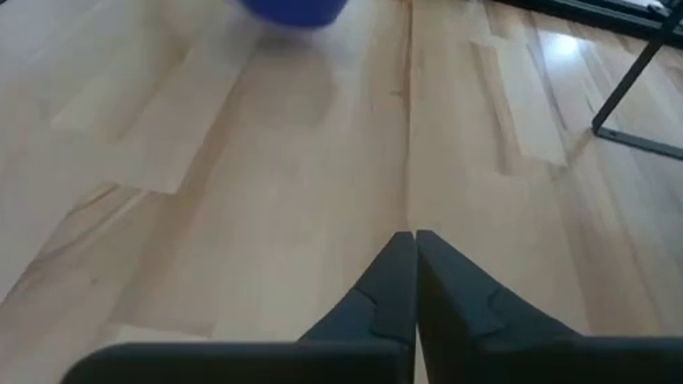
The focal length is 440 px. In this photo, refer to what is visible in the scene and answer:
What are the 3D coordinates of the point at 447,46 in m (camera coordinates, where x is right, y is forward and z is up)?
(0.110, 0.443, 0.149)

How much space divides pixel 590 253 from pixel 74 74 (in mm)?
376

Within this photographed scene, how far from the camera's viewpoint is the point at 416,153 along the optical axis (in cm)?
32.5

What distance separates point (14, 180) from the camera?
25.4 cm

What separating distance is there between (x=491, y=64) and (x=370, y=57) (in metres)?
0.130

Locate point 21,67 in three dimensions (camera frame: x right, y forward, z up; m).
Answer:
(-0.219, 0.317, 0.086)

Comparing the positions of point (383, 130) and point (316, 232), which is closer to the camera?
point (316, 232)

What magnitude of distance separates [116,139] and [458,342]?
0.899 feet

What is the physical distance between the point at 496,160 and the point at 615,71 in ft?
0.864

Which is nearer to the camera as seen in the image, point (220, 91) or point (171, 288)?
point (171, 288)

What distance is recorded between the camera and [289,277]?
240mm

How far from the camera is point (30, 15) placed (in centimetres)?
35.9

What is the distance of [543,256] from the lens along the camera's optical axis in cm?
27.7

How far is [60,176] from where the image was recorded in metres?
0.261

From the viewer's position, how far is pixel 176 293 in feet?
0.737

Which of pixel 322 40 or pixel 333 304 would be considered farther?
pixel 322 40

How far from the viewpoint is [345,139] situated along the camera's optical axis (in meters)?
0.321

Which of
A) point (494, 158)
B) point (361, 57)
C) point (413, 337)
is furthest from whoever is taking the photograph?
point (361, 57)

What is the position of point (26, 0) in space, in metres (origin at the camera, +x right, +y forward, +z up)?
(-0.255, 0.373, 0.156)

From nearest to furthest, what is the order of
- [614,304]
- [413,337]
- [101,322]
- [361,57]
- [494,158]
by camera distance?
[413,337], [101,322], [614,304], [494,158], [361,57]

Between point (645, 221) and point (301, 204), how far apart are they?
255 millimetres

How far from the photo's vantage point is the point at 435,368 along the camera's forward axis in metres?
0.084

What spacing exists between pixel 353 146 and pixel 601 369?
28.8 cm
